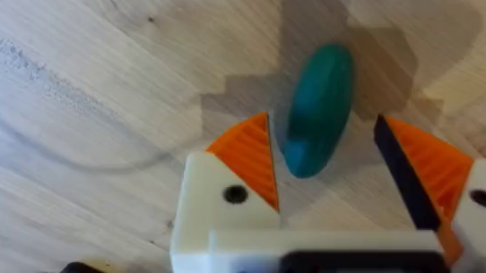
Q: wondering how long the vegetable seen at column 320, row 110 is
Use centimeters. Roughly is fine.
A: Probably 8 centimeters.
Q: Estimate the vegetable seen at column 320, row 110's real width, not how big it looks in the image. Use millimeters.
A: Around 31 millimeters, I'd say.
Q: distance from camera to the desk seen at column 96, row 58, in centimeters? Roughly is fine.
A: Looks like 19 centimeters.
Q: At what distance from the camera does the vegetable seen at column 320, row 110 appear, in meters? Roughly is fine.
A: It's 0.17 meters away.
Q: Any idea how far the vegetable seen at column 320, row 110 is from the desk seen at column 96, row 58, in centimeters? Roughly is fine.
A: 13 centimeters
